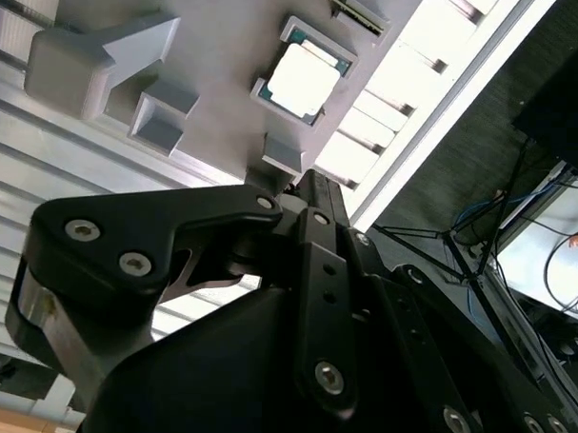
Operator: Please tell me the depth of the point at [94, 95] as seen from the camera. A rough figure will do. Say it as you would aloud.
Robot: sixteen centimetres
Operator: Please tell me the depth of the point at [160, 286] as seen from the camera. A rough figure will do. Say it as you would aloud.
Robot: seven centimetres
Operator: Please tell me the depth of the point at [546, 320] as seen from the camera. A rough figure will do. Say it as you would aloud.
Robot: one hundred fifty-five centimetres
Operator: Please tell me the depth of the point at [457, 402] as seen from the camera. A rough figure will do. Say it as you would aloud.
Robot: seven centimetres
